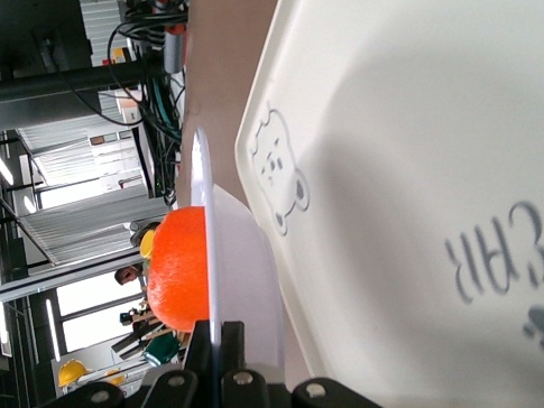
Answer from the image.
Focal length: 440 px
### Is the separation between the point at (275, 127) and the camera under 20 inches?
Yes.

### Depth to the point at (280, 219), please. No need to be exact. Use a full sentence.
Seen from the camera, the point at (280, 219) lies at a depth of 16 inches.

### Is the point at (221, 35) or the point at (408, 326) the nearer one? Use a full sentence.
Measured from the camera, the closer of the point at (221, 35) and the point at (408, 326) is the point at (408, 326).

### What's the camera depth reading for the point at (335, 159)? No need to be exact. Use a full sentence.
The depth of the point at (335, 159) is 11 inches.

